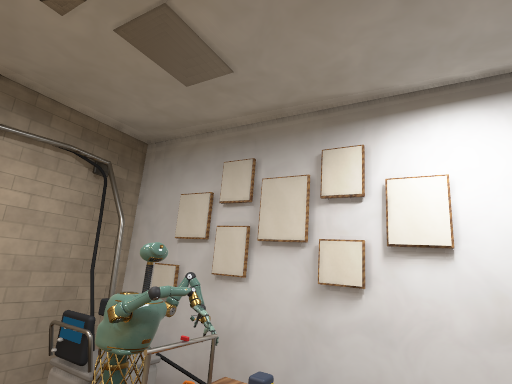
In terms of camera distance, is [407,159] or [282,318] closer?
[407,159]

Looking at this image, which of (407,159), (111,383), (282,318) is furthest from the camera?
(282,318)

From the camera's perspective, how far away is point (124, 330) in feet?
5.451

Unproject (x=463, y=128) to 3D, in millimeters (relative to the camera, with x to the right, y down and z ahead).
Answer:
(1522, -466, 2235)

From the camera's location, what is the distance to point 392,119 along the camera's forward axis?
2515mm

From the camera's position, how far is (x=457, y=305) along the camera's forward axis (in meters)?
1.998

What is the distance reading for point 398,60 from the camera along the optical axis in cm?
214.5

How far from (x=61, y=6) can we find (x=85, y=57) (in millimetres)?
521

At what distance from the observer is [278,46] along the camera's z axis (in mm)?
2105

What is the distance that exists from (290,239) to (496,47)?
195.1 cm

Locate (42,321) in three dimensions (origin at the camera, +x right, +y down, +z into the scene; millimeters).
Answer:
(-2036, 1235, 2906)

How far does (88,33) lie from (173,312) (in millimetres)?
1988

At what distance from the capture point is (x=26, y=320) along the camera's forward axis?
9.171 feet

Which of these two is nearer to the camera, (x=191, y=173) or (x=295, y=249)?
(x=295, y=249)

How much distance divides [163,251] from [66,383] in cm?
126.2

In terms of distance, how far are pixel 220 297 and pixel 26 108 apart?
257.4 cm

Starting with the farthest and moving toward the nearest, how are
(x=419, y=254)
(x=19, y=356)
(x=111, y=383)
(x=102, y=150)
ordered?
(x=102, y=150) → (x=19, y=356) → (x=419, y=254) → (x=111, y=383)

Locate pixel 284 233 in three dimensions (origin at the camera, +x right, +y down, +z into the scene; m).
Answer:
(0.251, 0.365, 2.680)

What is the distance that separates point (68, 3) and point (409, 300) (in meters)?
2.955

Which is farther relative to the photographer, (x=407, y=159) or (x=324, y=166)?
(x=324, y=166)

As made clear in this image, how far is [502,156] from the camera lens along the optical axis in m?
2.074

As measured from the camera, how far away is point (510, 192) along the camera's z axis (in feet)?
6.573

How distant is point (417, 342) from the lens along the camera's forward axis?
6.750 feet
